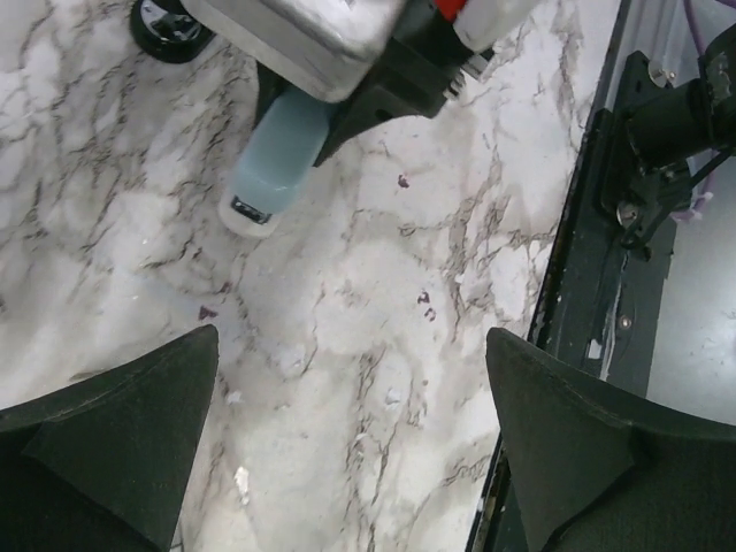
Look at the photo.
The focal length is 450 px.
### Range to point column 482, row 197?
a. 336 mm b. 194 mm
a

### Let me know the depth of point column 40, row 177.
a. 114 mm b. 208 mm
b

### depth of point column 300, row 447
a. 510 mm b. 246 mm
b

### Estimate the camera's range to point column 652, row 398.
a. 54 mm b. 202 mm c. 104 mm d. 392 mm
d

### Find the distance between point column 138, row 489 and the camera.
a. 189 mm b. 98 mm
b

